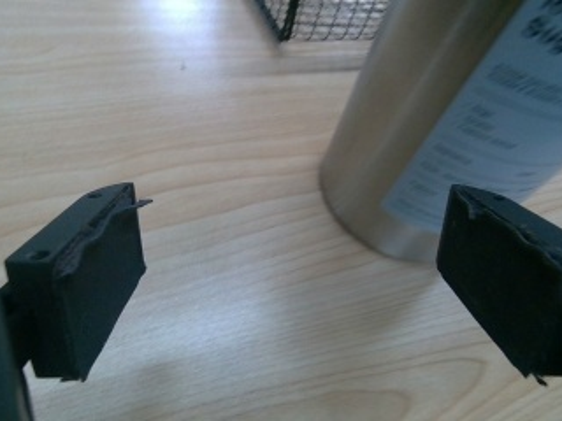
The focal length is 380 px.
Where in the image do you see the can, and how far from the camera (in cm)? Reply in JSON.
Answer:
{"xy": [422, 113], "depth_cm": 12.8}

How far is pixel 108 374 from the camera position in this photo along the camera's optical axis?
0.13m

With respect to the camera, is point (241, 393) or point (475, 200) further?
point (241, 393)

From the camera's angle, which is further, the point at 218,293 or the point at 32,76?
the point at 32,76

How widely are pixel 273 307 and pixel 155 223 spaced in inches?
2.56

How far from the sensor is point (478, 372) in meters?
0.16

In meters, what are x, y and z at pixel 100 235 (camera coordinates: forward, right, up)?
(0.078, -0.038, -0.005)

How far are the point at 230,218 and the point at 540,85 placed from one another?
0.414 feet

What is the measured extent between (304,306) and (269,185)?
0.07 m

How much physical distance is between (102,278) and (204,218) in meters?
0.10

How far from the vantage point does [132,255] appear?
3.70 inches

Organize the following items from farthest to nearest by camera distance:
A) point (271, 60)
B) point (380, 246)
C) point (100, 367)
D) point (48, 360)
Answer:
point (271, 60) → point (380, 246) → point (100, 367) → point (48, 360)

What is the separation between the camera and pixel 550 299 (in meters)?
0.07

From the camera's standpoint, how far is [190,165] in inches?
7.63

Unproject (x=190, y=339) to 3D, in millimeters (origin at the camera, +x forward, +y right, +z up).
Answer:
(145, -35, -50)

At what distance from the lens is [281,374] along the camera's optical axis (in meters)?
0.14

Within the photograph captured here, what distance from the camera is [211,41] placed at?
0.852ft

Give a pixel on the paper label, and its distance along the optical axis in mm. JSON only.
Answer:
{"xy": [510, 97], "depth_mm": 110}

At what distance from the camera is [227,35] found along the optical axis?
26.7cm
